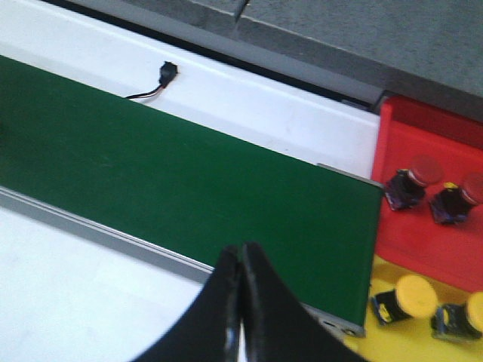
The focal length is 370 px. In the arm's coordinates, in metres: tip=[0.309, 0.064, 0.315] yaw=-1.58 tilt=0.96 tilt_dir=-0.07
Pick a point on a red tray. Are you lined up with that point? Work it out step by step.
Red tray: pixel (445, 253)
Where the gripper would land if it went straight down: below the picture
Offset right in the picture ≈ 0.262 m
Offset up in the picture ≈ 0.131 m
Picture right, in the arm's axes = (cos(yaw), sin(yaw)) = (cos(-1.58), sin(-1.58)) = (-0.009, -1.000)
Picture up, in the arm's axes = (-sin(yaw), cos(yaw)) = (1.000, -0.009)
Move = offset right × picture right + offset up × picture up = 0.262 × (-0.009, -1.000) + 0.131 × (1.000, -0.009) = (0.129, -0.263) m
Target = tip + move = (0.309, 0.064) + (0.129, -0.263) = (0.438, -0.199) m
Length of the move = √(0.129² + (-0.263)²) = 0.293 m
Lined up (within 0.02 m)? 0.293 ≥ 0.02, so no
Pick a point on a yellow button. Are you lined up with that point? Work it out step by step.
Yellow button: pixel (416, 297)
Where the gripper would land if it went straight down: below the picture
Offset right in the picture ≈ 0.173 m
Offset up in the picture ≈ 0.059 m
Picture right, in the arm's axes = (cos(yaw), sin(yaw)) = (cos(-1.58), sin(-1.58)) = (-0.009, -1.000)
Picture up, in the arm's axes = (-sin(yaw), cos(yaw)) = (1.000, -0.009)
Move = offset right × picture right + offset up × picture up = 0.173 × (-0.009, -1.000) + 0.059 × (1.000, -0.009) = (0.057, -0.174) m
Target = tip + move = (0.309, 0.064) + (0.057, -0.174) = (0.366, -0.110) m
Length of the move = √(0.057² + (-0.174)²) = 0.183 m
Lined up (within 0.02 m)? 0.183 ≥ 0.02, so no
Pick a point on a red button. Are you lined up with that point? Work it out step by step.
Red button: pixel (426, 170)
Where the gripper would land if it went straight down: below the picture
Offset right in the picture ≈ 0.220 m
Offset up in the picture ≈ 0.196 m
Picture right, in the arm's axes = (cos(yaw), sin(yaw)) = (cos(-1.58), sin(-1.58)) = (-0.009, -1.000)
Picture up, in the arm's axes = (-sin(yaw), cos(yaw)) = (1.000, -0.009)
Move = offset right × picture right + offset up × picture up = 0.220 × (-0.009, -1.000) + 0.196 × (1.000, -0.009) = (0.194, -0.222) m
Target = tip + move = (0.309, 0.064) + (0.194, -0.222) = (0.503, -0.158) m
Length of the move = √(0.194² + (-0.222)²) = 0.295 m
Lined up (within 0.02 m)? 0.295 ≥ 0.02, so no
